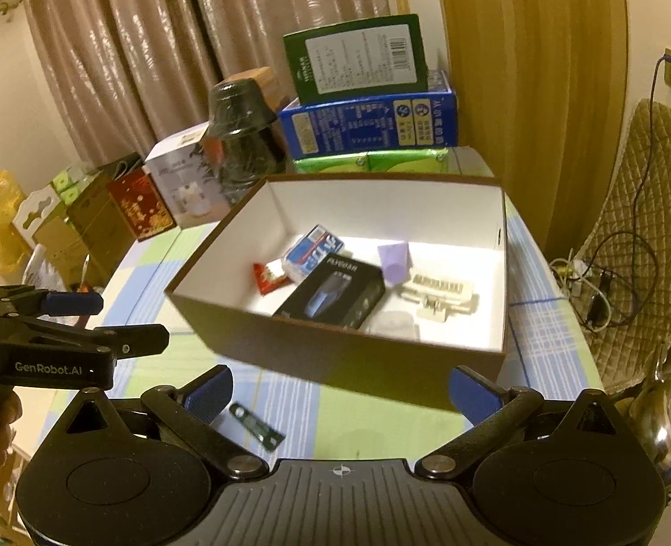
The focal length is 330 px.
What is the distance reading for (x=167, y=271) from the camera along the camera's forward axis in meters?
0.568

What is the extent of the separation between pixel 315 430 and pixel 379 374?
9.7cm

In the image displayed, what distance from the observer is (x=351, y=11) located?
1084mm

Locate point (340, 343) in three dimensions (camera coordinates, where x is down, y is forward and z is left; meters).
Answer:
(0.056, 0.261, -0.004)

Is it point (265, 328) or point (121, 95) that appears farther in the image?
point (121, 95)

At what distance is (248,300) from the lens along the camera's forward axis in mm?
463

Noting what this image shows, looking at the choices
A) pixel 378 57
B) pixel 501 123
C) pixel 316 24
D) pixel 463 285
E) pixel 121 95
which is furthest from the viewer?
pixel 121 95

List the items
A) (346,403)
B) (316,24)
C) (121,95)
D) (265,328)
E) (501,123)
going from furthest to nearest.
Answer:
1. (121,95)
2. (316,24)
3. (501,123)
4. (346,403)
5. (265,328)

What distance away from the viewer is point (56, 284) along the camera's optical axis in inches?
36.81

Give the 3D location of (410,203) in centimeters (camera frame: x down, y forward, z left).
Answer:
(-9.3, 42.9, -10.0)

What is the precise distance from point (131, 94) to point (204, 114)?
0.420 metres

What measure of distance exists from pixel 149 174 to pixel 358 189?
1.445ft

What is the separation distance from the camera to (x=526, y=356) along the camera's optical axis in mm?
310

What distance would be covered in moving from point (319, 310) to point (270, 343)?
0.247 ft

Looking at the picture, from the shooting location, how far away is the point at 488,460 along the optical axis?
0.052 m

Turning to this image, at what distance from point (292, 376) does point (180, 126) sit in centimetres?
155.7

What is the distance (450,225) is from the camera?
42.9 centimetres

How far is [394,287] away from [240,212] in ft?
0.764

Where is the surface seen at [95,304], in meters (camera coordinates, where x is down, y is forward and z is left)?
(0.023, 0.220, 0.198)

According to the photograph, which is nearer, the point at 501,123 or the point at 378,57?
the point at 378,57

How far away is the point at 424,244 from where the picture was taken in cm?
46.7

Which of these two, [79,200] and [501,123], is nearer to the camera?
[501,123]

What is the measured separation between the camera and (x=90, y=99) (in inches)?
50.15
